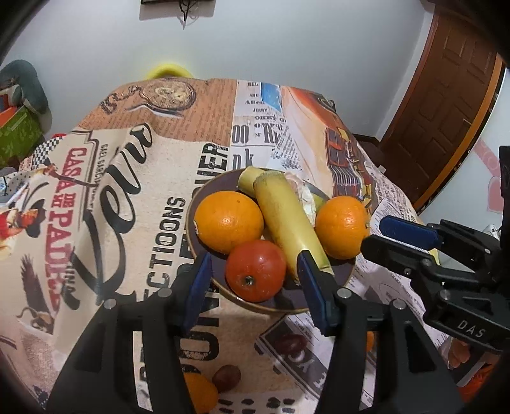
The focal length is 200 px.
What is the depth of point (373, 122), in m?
1.689
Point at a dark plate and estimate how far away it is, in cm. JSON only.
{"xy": [189, 226], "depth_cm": 18.1}
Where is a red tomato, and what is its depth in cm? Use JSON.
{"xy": [255, 271], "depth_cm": 13.0}
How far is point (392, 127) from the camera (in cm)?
161.9
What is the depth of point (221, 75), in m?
1.000
